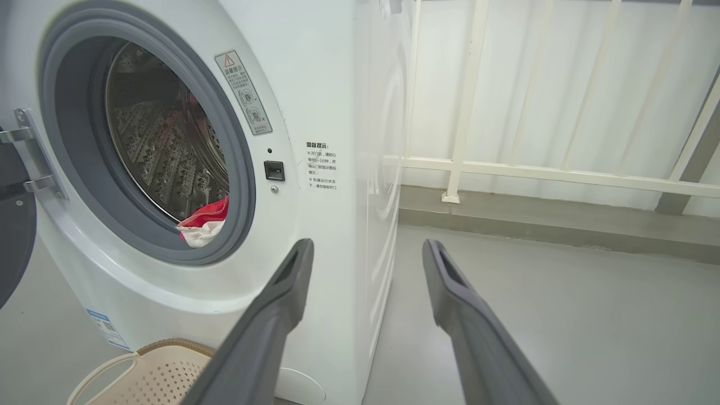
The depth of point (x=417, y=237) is 100.4 centimeters.
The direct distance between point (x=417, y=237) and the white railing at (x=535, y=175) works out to 49.5 centimeters.
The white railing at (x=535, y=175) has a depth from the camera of 100.1 centimeters.
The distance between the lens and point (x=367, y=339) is 43.6 centimeters.
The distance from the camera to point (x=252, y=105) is 27.6 centimeters.
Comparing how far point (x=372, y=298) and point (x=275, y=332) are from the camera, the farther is point (x=372, y=298).
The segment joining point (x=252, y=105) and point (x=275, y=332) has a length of 25.8 centimeters.
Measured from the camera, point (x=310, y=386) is 43.0 centimeters away.
